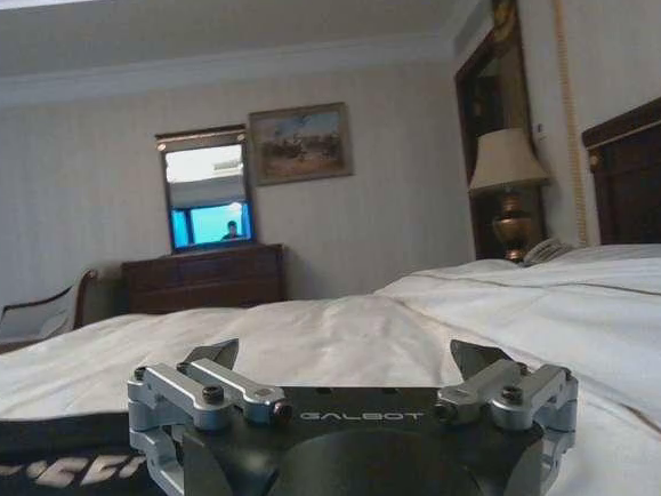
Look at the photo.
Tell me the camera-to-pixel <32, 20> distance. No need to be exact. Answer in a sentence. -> The camera sees pixel <32, 20> at a depth of 2.8 m.
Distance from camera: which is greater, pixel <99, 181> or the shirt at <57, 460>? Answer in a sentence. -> Ranking pixel <99, 181> and the shirt at <57, 460> by depth, the farther comes out as pixel <99, 181>.
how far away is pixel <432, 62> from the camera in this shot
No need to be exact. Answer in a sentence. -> The range from the camera to pixel <432, 62> is 3.7 m.
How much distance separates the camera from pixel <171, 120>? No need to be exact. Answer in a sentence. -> Looking through the camera, pixel <171, 120> is about 3.6 m away.
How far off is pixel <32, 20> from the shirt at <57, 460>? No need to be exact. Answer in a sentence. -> From the shirt at <57, 460> to pixel <32, 20> it is 3.3 m.
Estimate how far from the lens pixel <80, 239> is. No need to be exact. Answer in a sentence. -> The estimated depth of pixel <80, 239> from the camera is 3.6 m.
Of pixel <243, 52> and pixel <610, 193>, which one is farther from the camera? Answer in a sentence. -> Between pixel <610, 193> and pixel <243, 52>, the greater distance from the camera belongs to pixel <243, 52>.
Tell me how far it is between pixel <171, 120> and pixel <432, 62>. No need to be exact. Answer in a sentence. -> Pixel <432, 62> lies at a distance from pixel <171, 120> of about 2.2 m.
